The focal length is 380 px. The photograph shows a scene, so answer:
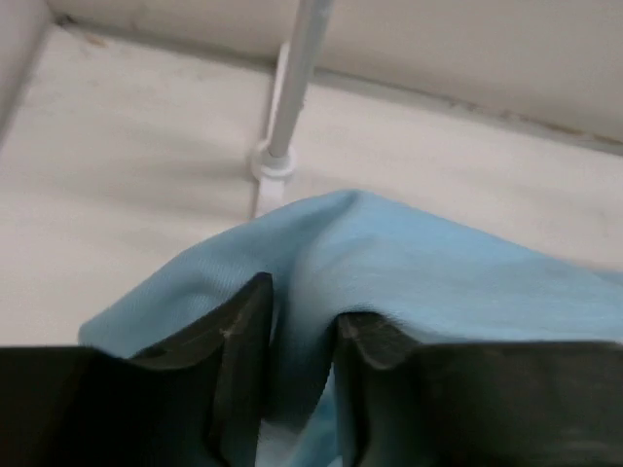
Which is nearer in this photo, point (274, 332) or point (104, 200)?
point (274, 332)

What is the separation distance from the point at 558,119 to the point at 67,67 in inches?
28.20

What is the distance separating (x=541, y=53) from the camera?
489 mm

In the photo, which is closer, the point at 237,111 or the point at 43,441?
the point at 43,441

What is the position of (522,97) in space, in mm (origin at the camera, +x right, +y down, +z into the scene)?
(315, -214, 571)

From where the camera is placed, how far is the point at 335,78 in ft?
1.80

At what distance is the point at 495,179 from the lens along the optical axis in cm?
54.6

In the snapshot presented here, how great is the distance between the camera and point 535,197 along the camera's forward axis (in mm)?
550

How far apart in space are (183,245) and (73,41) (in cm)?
31.5

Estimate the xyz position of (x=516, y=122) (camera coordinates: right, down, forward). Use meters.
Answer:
(0.313, -0.181, 0.585)

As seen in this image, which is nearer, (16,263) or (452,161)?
(16,263)

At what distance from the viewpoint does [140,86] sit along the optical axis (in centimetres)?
49.0

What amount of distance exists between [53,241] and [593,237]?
2.325 feet

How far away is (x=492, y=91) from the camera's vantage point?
566 millimetres

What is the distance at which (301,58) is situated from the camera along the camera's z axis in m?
0.31

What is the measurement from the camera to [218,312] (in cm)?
10.1

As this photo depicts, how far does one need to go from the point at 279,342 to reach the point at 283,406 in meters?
0.02

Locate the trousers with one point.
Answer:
(409, 272)
